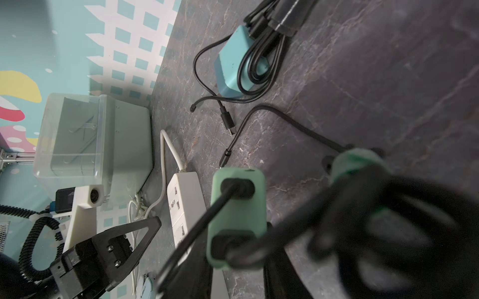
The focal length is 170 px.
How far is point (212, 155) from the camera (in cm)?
22.0
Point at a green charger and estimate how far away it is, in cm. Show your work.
Location: (228, 225)
Opposite edges: (214, 217), (266, 221)
Span in pixels = √((266 − 214)² + (221 − 217)²) = 52 px
Real span ≈ 2.5 cm
Distance = focal length × real span / span in pixels = 170 × 2.5 / 52 = 8.2 cm
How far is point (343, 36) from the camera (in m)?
0.103
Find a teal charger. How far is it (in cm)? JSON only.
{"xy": [240, 41], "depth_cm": 14.2}
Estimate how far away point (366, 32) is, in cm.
9.3
